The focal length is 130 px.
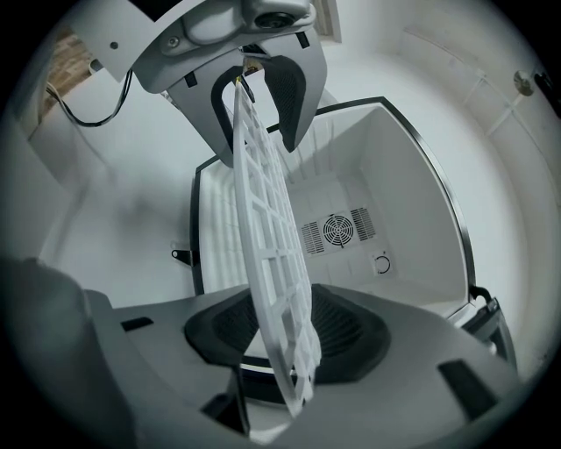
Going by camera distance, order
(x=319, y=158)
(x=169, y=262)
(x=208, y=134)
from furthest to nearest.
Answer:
1. (x=319, y=158)
2. (x=169, y=262)
3. (x=208, y=134)

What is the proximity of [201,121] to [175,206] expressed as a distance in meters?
0.25

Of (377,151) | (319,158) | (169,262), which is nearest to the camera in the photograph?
(169,262)

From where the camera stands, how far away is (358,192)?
353 mm

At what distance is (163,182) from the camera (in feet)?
0.72

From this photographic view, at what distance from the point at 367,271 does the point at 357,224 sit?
128mm

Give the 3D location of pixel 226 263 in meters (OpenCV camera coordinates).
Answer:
(-0.131, 0.097, 0.274)

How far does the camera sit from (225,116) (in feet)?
0.27

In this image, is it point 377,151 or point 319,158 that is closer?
point 377,151

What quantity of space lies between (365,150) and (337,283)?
1.171 ft

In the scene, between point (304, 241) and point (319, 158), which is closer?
point (319, 158)

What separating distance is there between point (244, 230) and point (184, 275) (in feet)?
0.82

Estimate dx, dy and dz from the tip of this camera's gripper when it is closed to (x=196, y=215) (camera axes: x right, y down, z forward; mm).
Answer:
(-178, -63, 142)

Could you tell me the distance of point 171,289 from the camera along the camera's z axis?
0.18 meters

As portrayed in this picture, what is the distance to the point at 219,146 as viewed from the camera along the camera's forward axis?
9.1 centimetres

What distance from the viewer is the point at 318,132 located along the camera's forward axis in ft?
0.77

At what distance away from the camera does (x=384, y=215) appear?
0.985ft

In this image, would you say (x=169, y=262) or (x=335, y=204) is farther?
(x=335, y=204)

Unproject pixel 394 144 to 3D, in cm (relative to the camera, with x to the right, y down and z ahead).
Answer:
(20.3, -14.2, 18.6)

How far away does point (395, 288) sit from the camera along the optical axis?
0.23 meters

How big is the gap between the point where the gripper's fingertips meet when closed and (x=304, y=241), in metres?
0.27

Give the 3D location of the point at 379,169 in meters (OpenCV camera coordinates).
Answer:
(0.223, -0.120, 0.266)

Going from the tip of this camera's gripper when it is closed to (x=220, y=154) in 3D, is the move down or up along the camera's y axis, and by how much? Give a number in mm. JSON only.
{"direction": "up", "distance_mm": 108}

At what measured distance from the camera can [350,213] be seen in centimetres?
34.8

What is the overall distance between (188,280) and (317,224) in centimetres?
34.3

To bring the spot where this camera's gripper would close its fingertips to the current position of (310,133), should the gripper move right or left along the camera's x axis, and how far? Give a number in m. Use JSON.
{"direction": "right", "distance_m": 0.058}

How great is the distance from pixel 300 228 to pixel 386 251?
247 mm
